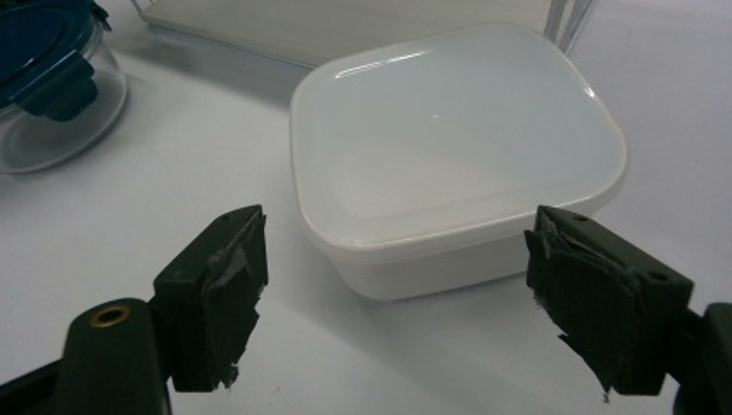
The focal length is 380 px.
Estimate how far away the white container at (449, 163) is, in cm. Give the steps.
Actual size ≈ 12.1 cm
Opposite edges: (298, 196), (615, 122)
Apparent size = sqrt((615 - 298)^2 + (196 - 122)^2) = 326 px
Depth = focal length * actual size / apparent size = 380 * 12.1 / 326 = 14.1 cm
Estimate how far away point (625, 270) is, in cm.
6.8
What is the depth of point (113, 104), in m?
0.312
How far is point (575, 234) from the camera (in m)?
0.082
